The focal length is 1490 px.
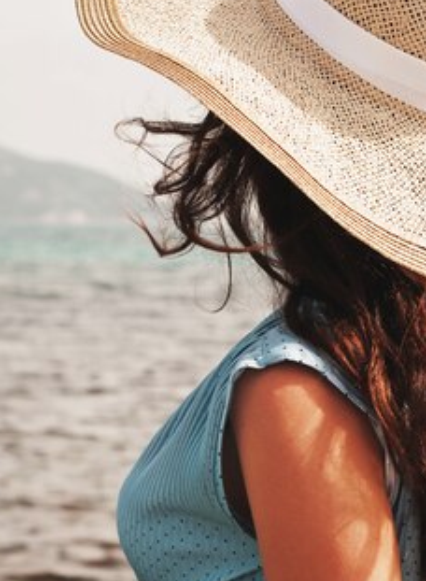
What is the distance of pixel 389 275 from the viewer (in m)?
1.19

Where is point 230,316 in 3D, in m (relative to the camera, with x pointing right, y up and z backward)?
(0.44, -0.65, -36.96)

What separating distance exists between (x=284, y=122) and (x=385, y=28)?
0.12 metres

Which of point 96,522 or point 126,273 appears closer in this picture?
point 96,522

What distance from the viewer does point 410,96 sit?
1.26 m

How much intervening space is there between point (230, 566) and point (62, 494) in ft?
35.3

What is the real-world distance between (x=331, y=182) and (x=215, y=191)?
0.11m

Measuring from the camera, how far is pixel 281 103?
1223 millimetres

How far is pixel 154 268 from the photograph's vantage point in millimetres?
51652

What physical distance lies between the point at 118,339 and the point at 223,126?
25.1 meters

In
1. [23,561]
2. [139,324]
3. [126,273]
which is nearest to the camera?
[23,561]

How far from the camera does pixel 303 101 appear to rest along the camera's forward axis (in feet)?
4.05

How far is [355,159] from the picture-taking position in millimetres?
1224

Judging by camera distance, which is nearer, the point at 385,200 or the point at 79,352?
the point at 385,200

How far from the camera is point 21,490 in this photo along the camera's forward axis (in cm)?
1178

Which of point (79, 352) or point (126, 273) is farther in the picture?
point (126, 273)

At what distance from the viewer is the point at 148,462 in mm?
1299

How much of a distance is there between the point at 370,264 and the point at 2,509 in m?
10.0

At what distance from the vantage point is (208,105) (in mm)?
1221

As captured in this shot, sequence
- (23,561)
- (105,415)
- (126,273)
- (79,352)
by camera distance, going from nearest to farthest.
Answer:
(23,561)
(105,415)
(79,352)
(126,273)

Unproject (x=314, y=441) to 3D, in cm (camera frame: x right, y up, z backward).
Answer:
(7, -11, -108)

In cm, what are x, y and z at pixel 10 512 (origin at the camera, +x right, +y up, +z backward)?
(-149, -163, -1080)

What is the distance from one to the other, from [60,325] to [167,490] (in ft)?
89.4
